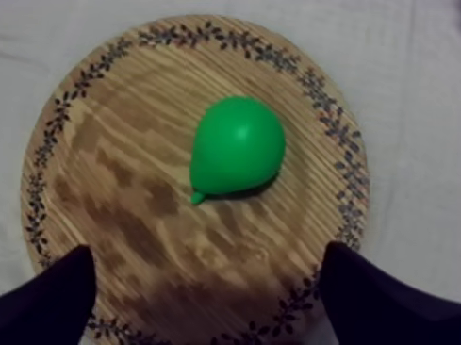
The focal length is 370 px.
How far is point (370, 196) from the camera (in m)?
0.28
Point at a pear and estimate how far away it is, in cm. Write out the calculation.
Pixel: (238, 146)
Opposite edges: (237, 96), (237, 191)
Span in the image = 191 - 96 = 95 px
Actual span ≈ 7.2 cm
Depth = focal length * actual span / span in the image = 370 * 7.2 / 95 = 28.0 cm
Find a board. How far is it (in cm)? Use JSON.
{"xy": [121, 207], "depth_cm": 33.1}
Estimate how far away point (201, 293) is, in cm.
30.4
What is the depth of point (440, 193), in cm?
26.5
